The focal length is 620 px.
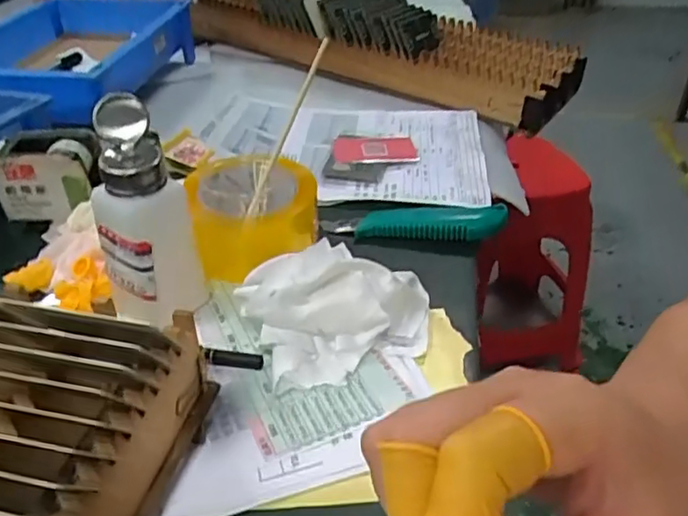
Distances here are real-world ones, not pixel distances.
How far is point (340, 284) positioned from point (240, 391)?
0.316 ft

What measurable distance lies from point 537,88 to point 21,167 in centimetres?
53.9

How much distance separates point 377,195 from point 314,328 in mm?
208

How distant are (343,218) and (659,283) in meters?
1.48

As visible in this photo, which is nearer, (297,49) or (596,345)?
(297,49)

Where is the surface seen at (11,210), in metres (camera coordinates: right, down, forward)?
(-0.278, -0.040, 0.515)

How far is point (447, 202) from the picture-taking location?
1.884 ft

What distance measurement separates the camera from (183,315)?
338 millimetres

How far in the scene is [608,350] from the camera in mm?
1443

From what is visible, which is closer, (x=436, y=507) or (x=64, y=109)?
(x=436, y=507)

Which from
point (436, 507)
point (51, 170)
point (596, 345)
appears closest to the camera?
point (436, 507)

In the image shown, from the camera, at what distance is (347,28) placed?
28.91 inches

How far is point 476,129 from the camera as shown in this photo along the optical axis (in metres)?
0.70

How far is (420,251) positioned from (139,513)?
29.9 centimetres

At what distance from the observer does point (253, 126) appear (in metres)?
0.65

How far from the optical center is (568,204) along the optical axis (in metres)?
1.18

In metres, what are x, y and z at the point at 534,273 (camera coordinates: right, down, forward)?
(0.472, 0.038, 1.523)

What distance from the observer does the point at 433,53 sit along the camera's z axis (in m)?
0.77

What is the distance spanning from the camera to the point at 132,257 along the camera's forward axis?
402 millimetres

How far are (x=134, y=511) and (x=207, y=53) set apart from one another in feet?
2.30

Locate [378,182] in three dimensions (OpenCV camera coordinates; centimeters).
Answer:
(3.4, -7.4, 59.8)

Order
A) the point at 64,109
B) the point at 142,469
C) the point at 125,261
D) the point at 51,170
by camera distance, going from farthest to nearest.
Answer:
the point at 64,109, the point at 51,170, the point at 125,261, the point at 142,469

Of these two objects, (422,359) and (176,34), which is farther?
(176,34)
